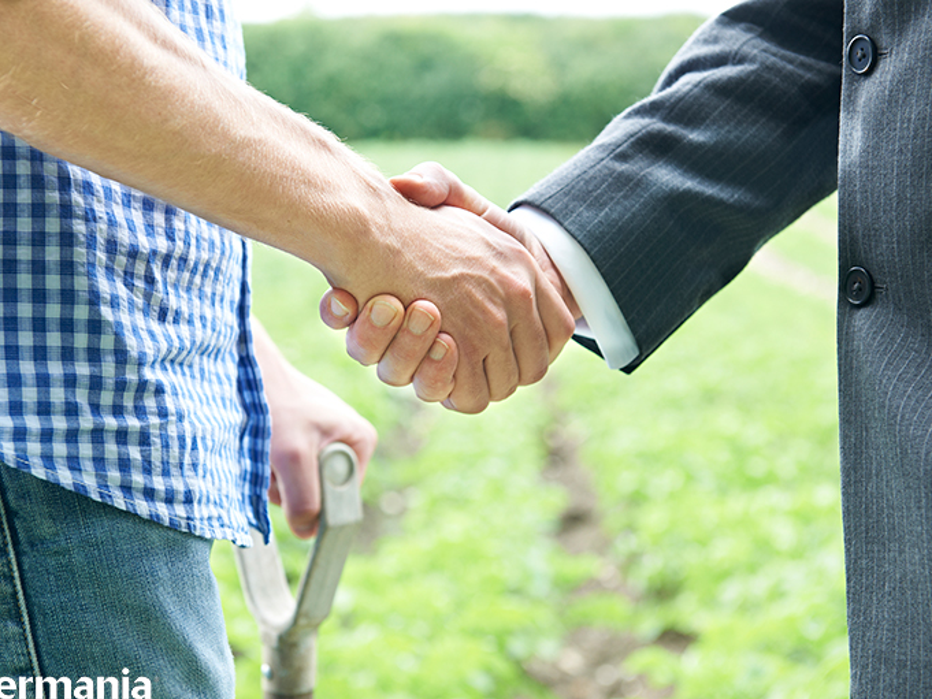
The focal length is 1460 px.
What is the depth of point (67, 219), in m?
0.575
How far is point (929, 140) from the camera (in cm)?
59.5
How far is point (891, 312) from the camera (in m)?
0.608
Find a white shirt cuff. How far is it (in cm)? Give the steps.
Location: (583, 287)
Edge pixels: (531, 205), (630, 363)
Span in the image = √((630 - 531)² + (363 - 205)²) = 186 px
Physical span ≈ 10.0 cm
Distance from the camera = focal length × physical span / span in the image = 1460 × 10.0 / 186 = 78.5 cm
